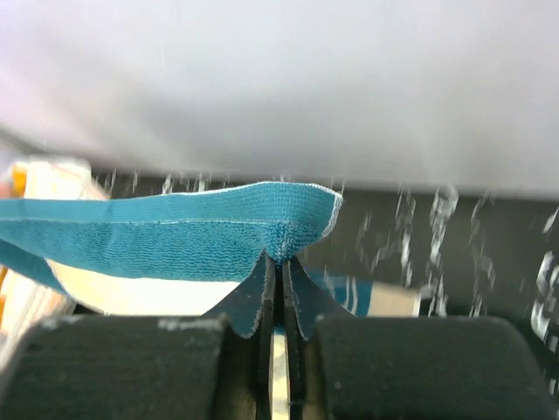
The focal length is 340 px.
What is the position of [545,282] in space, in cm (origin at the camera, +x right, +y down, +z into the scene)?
(26.6, 6.9, 34.2)

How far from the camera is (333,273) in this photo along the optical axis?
43.3 cm

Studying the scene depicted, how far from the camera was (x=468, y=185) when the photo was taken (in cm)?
39.8

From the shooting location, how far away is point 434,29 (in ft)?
0.723

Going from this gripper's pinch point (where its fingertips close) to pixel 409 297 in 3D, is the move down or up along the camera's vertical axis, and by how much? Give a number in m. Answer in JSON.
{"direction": "down", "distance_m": 0.076}

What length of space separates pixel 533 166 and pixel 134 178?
2.058 feet

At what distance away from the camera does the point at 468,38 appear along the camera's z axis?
221mm

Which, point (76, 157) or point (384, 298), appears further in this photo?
point (76, 157)

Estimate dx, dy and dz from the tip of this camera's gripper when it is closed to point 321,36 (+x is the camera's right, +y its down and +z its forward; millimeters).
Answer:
(30, -149, 99)

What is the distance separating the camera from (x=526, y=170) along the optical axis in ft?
1.122

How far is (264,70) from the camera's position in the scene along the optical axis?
0.980 feet

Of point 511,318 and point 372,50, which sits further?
point 511,318

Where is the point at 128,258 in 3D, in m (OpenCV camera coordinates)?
(-0.082, 0.024, 0.181)

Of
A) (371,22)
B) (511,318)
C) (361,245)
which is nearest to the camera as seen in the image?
(371,22)

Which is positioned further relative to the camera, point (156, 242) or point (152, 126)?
point (152, 126)

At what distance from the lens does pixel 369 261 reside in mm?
421

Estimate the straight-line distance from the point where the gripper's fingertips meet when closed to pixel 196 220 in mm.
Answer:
45

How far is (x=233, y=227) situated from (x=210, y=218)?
0.014 m

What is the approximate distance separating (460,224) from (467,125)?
0.137 meters

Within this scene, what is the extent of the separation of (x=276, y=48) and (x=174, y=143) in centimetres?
27.4

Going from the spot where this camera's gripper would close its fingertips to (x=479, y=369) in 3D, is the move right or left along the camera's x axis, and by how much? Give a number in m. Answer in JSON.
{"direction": "right", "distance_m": 0.020}

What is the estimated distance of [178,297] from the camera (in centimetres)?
18.6

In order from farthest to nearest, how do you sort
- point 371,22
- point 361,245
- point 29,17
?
point 361,245
point 29,17
point 371,22

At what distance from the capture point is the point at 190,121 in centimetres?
41.9

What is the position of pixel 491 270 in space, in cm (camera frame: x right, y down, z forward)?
(22.5, 6.1, 36.5)

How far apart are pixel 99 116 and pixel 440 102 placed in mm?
431

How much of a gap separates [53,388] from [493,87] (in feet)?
1.004
